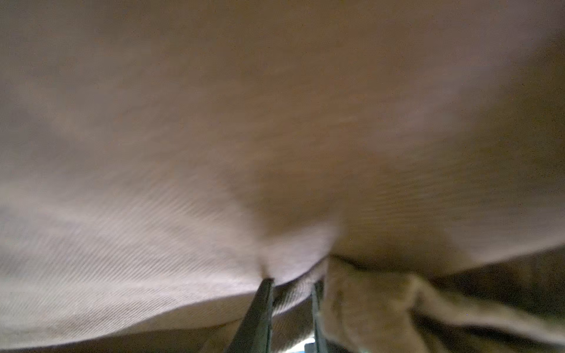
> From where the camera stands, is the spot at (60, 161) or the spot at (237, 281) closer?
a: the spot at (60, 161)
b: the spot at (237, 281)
a
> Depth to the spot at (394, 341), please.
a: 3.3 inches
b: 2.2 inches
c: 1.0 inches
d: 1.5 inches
b
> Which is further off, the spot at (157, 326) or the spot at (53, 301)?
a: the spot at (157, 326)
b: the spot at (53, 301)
a
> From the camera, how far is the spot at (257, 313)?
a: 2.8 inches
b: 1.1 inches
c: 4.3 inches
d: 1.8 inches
a
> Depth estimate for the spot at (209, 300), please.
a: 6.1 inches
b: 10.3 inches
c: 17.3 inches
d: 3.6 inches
d
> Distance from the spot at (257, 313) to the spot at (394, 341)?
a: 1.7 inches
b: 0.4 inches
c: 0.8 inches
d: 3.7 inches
a
